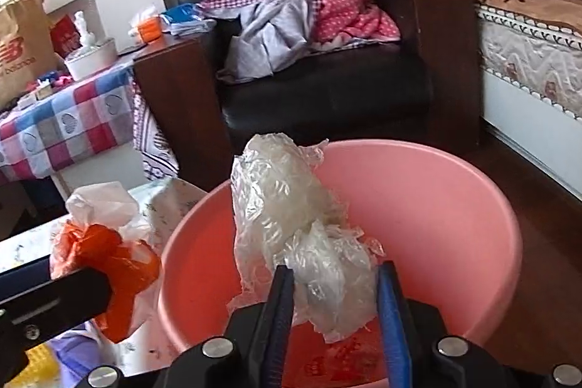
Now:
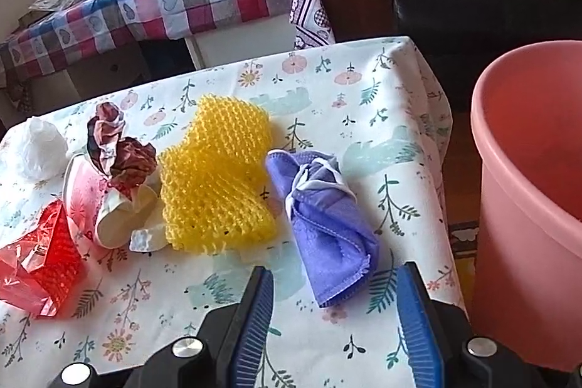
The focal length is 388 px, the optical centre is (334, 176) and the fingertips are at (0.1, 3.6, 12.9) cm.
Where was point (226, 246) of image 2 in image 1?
[35, 380]
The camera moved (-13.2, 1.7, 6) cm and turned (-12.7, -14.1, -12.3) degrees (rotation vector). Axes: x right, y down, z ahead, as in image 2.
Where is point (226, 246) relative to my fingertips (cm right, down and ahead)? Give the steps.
Same point in image 1: (35, 380)
Lens distortion: too large to triangulate
Depth by eye: about 20.1 cm
Right of the camera: about -5.8 cm
Down from the camera: about 3.8 cm
From the fingertips = (right, down, depth) - fingertips = (-5.8, 3.8, 20.1) - (0.1, 3.6, 12.9) = (-5.9, 0.2, 7.2) cm
Would closing now pinch that exact spot? no
